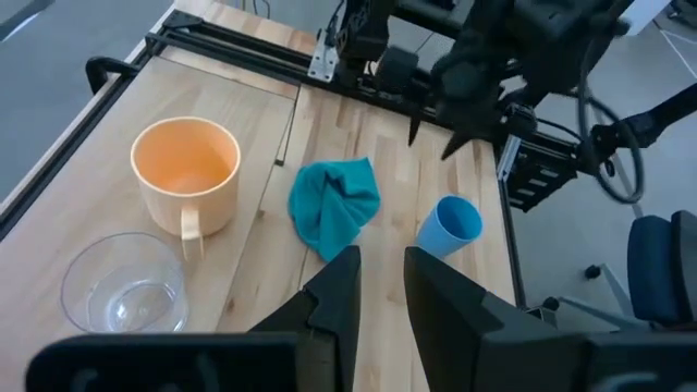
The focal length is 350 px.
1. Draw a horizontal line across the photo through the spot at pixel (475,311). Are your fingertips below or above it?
Above.
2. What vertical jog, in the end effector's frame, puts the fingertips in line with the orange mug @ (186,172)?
Down: 46 mm.
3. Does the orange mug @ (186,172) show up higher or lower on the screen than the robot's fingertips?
Higher.
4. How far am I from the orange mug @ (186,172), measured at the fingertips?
Roughly 328 mm.
